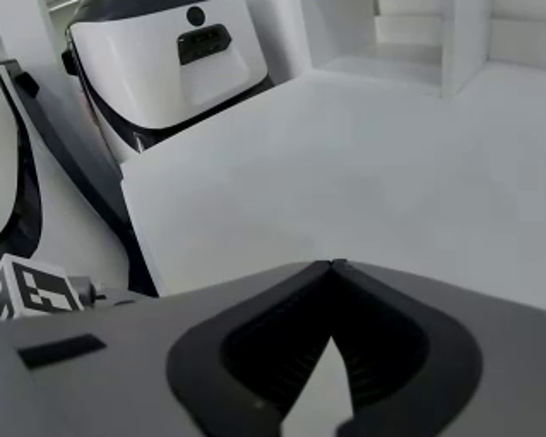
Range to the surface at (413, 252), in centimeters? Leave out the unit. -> 15.0
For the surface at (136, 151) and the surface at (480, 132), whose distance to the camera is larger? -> surface at (136, 151)
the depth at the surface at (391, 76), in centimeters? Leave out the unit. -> 32.2
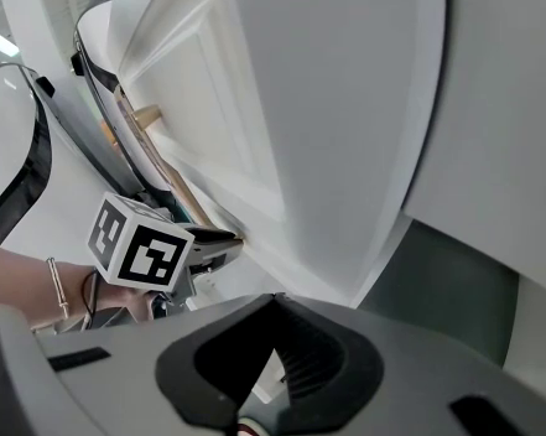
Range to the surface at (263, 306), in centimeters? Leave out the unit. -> 9.6
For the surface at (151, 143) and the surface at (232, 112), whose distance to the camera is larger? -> surface at (151, 143)
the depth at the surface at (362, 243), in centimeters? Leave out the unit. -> 7.1
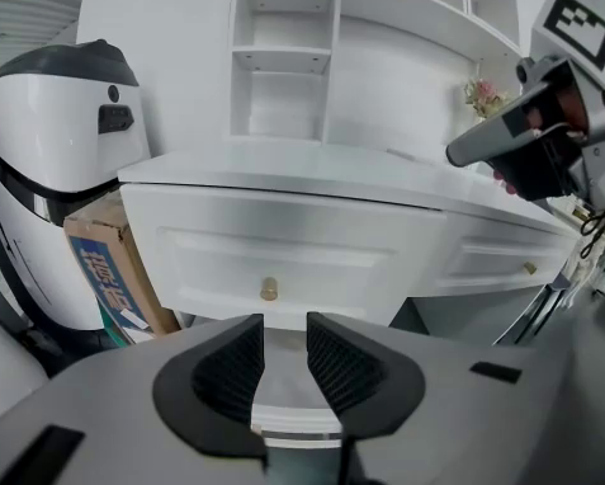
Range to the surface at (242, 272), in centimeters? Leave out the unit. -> 22.9
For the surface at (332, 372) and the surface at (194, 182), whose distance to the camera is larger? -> surface at (194, 182)
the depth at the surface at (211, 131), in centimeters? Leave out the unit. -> 64.9
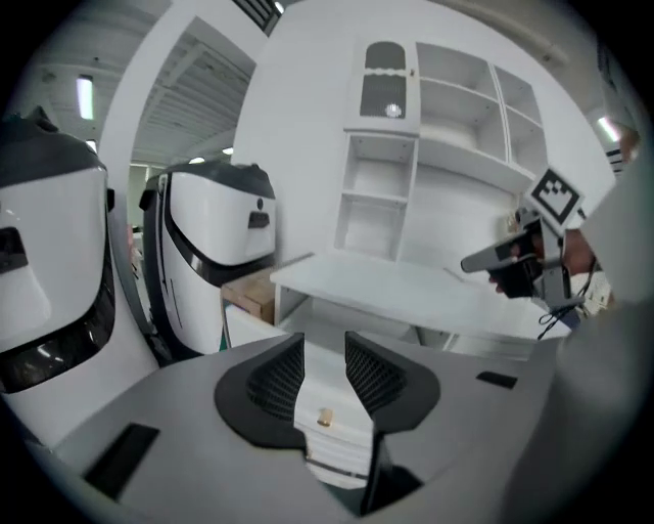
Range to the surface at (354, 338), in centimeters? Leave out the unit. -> 9.9
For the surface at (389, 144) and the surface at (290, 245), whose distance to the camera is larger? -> surface at (290, 245)
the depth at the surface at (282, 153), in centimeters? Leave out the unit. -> 88.8
